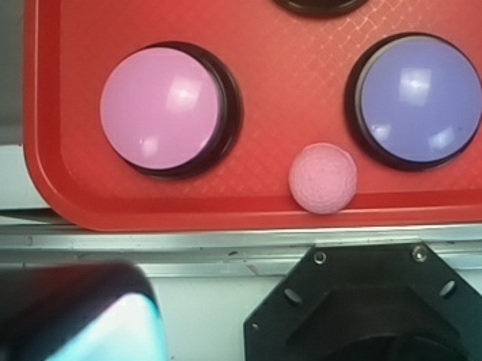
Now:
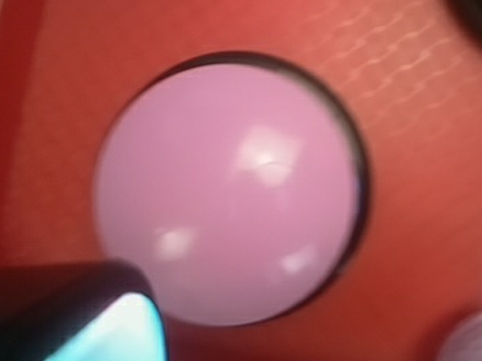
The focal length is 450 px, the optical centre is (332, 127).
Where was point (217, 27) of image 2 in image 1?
[148, 34]
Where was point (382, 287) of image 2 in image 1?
[257, 148]
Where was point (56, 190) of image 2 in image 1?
[85, 133]
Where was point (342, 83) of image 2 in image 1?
[217, 48]
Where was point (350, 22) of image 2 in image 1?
[215, 15]
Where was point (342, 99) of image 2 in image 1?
[218, 56]
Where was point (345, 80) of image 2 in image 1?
[218, 46]
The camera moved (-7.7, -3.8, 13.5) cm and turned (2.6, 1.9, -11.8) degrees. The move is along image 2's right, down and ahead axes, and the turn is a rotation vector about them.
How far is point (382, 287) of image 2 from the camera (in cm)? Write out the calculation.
Match in image 1: (257, 148)
Lens distortion: small
With the camera's turn undone = (257, 148) rotated by (-2.6, -1.9, 11.8) degrees = (237, 151)
Shift in x = 237 - 382 = -145 px
Pixels from centre = 237 - 332 = -95 px
Depth = (focal length * move right - pixels from centre * move ahead) / shift = (450 * (-7.7) - (-95) * 13.5) / (-145) = (-3465 - (-1282.5)) / (-145) = -2182.5 / (-145) = 15.1 cm
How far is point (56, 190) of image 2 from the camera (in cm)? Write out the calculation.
Match in image 1: (85, 133)
Lens distortion: too large to triangulate
Depth ≈ 14.5 cm
